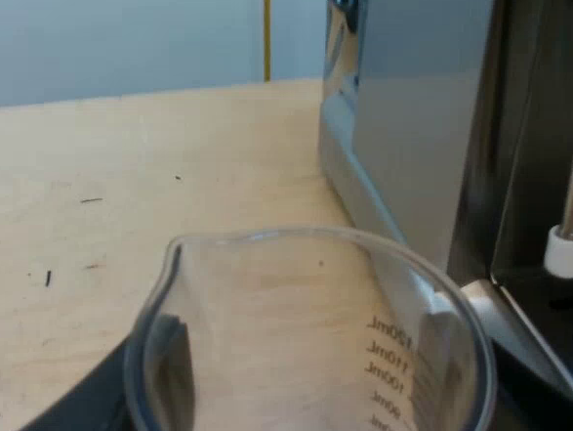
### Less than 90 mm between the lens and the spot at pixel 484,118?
No

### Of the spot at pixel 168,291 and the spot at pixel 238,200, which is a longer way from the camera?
Comparing the spot at pixel 238,200 and the spot at pixel 168,291, the more distant object is the spot at pixel 238,200.

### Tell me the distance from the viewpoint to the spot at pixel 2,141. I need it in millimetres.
The distance from the camera to the spot at pixel 2,141 comes out to 423 mm.

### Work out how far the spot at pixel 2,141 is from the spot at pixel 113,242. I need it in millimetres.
Between the spot at pixel 2,141 and the spot at pixel 113,242, the distance is 152 mm.

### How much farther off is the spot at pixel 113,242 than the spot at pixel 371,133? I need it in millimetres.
The spot at pixel 113,242 is farther from the camera than the spot at pixel 371,133 by 46 mm.

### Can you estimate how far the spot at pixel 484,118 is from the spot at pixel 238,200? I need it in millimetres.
The direct distance between the spot at pixel 238,200 and the spot at pixel 484,118 works out to 197 mm.

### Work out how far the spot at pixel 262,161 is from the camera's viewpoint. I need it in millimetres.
The distance from the camera to the spot at pixel 262,161 comes out to 401 mm.

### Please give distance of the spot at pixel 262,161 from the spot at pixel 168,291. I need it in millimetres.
A string stretched from the spot at pixel 262,161 to the spot at pixel 168,291 would measure 301 mm.

